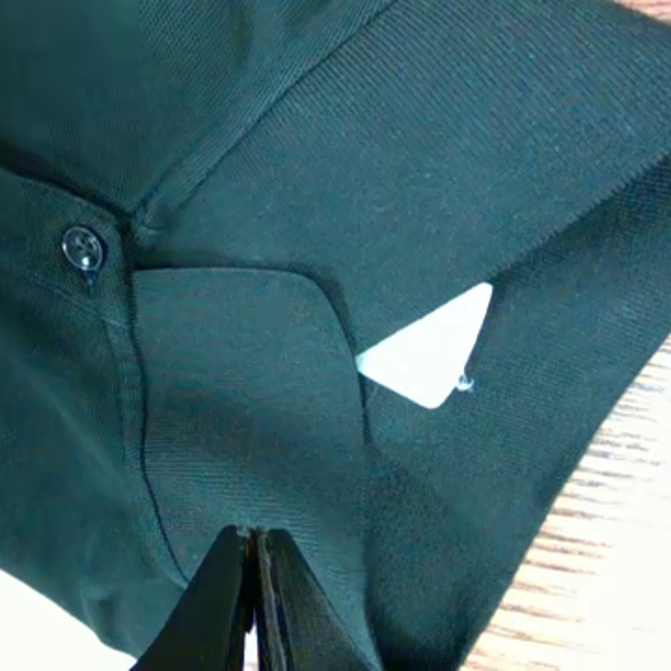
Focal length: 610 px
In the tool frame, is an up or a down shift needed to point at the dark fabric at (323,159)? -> up
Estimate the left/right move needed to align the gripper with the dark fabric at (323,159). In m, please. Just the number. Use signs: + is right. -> 0.018
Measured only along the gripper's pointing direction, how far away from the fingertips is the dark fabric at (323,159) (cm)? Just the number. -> 9.2
